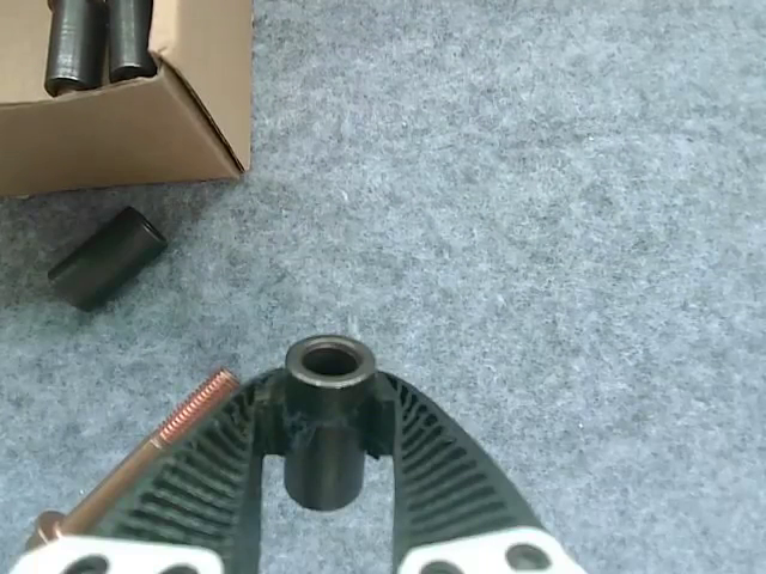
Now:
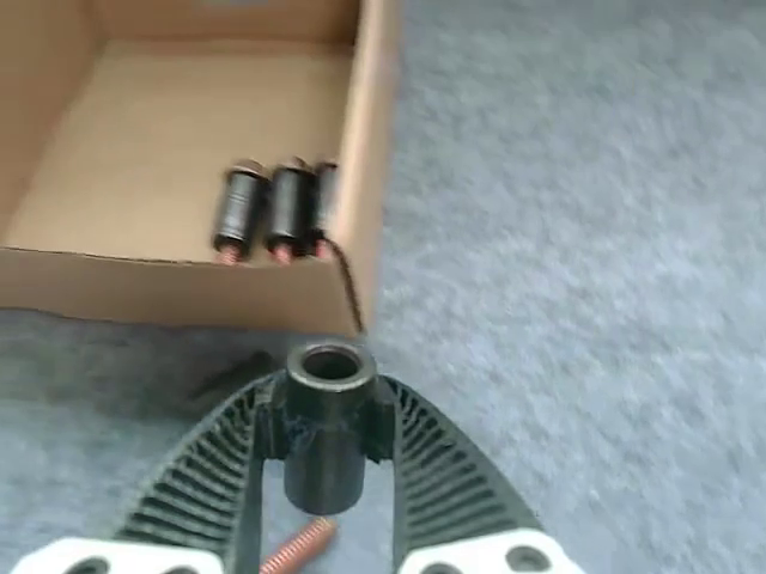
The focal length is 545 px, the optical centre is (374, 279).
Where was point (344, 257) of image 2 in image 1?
[176, 71]
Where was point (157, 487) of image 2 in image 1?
on the gripper
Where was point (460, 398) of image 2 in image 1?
[359, 227]
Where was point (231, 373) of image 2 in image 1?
[97, 236]
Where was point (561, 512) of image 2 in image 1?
[471, 325]
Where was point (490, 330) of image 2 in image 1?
[386, 148]
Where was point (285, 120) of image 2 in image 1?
out of view
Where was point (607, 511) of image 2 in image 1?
[517, 316]
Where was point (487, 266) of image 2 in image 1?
[379, 74]
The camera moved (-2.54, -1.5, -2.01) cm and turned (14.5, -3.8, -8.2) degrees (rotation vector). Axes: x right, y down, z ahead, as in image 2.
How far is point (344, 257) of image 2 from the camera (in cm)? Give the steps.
In image 1: (176, 71)
Lens distortion: small
Corrected for the turn = (176, 71) rotated by (-14.5, 3.8, 8.2) degrees = (247, 199)
Shift in x = 247 - 344 = -97 px
Pixels from centre = 247 - 374 = -127 px
Depth = (focal length × move right - pixels from centre × move ahead) / shift = (545 × (-2.54) - (-127) × (-2.01)) / (-97) = (-1384.3 - 255.27) / (-97) = -1639.57 / (-97) = 16.9 cm
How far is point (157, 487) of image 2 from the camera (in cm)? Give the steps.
In image 1: it moves with the camera, so can't triangulate
Depth ≈ 8.6 cm
